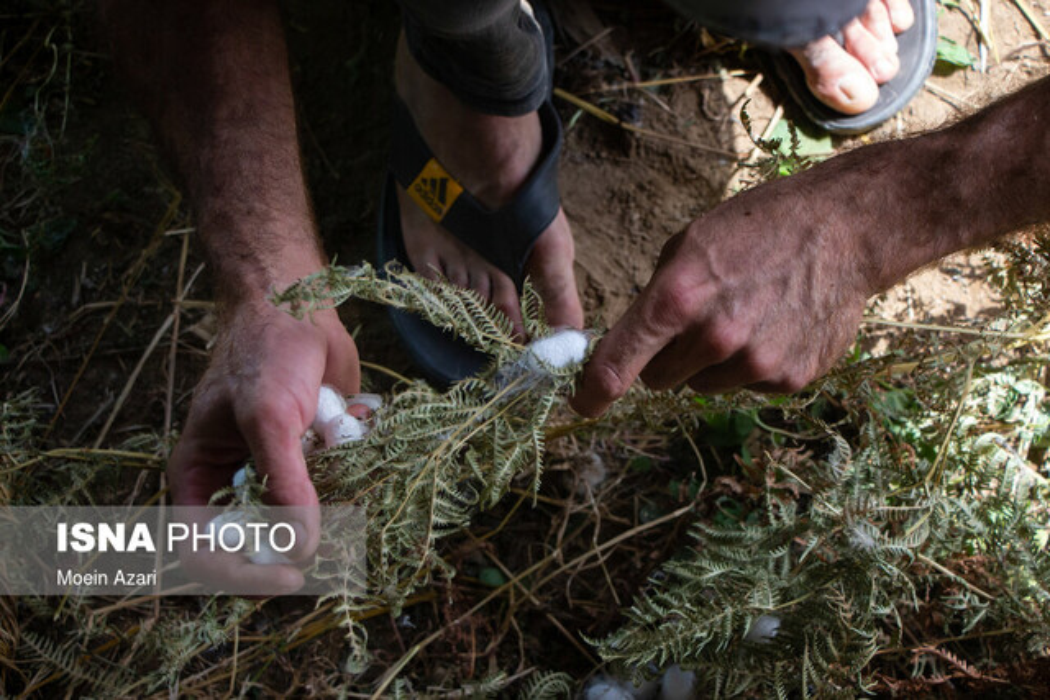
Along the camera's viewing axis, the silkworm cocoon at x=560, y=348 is 516 mm out.
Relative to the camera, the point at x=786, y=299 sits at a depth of 511 mm.
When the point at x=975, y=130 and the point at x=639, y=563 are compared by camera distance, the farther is the point at x=639, y=563.
